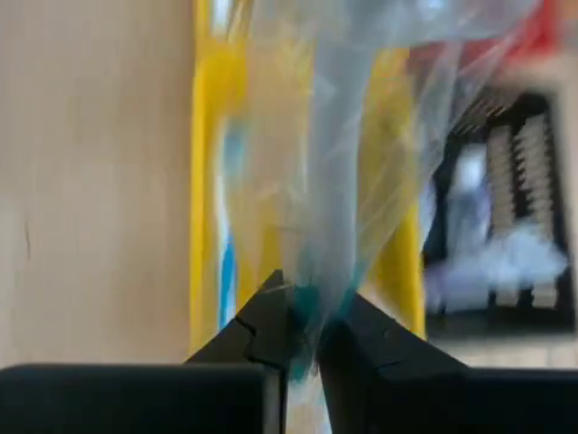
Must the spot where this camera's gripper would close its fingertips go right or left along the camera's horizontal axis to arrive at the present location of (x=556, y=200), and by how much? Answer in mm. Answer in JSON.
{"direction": "right", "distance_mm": 158}

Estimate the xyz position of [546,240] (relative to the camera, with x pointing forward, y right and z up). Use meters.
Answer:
(0.247, 0.159, -0.015)

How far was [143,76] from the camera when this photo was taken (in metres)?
0.23

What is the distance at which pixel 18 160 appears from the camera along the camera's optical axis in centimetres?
20.4

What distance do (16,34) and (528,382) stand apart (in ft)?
0.91

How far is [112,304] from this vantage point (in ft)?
0.68

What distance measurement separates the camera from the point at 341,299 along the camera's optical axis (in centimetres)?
8.4

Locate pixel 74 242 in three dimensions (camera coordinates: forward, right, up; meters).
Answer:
(0.206, -0.117, -0.014)

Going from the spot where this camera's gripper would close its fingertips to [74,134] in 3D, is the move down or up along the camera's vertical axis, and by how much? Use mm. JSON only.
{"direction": "up", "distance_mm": 66}

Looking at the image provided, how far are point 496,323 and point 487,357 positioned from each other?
0.04 m

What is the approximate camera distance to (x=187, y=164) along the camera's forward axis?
0.23 metres

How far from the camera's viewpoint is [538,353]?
0.29 meters

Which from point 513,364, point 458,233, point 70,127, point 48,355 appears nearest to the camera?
point 48,355

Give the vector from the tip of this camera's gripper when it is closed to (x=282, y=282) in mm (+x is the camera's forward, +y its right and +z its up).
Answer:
(-15, -7, 3)

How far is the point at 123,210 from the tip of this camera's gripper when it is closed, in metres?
0.15

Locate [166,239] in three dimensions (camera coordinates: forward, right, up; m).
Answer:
(0.222, -0.070, -0.013)

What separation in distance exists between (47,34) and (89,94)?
0.04 metres

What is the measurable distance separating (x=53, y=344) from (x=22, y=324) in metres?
0.02

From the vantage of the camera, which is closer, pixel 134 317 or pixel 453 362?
pixel 453 362

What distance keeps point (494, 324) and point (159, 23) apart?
0.920 ft

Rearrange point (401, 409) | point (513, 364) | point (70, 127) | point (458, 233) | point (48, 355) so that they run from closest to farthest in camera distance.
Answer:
point (401, 409) < point (48, 355) < point (70, 127) < point (458, 233) < point (513, 364)

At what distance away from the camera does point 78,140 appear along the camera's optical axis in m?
0.21

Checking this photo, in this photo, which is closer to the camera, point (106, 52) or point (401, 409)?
point (401, 409)

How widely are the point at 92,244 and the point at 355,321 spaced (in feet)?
0.59

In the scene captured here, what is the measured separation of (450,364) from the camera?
6.1 centimetres

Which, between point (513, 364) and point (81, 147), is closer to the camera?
point (81, 147)

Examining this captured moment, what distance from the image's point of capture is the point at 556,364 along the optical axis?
0.969 feet
